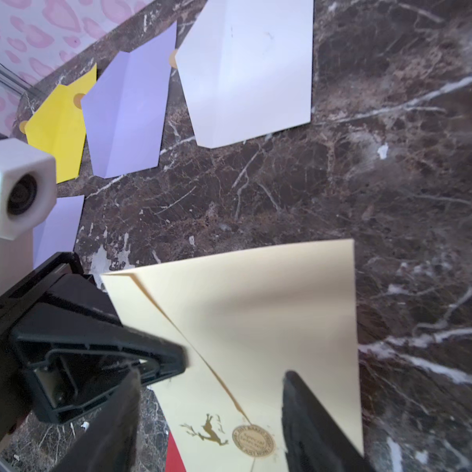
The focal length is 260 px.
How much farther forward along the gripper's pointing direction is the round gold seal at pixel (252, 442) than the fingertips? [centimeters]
2.1 centimeters
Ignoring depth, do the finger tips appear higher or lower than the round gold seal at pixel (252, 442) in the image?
higher
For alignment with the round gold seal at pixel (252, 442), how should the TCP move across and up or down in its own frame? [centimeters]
right 2.3 centimeters, down 7.3 centimeters
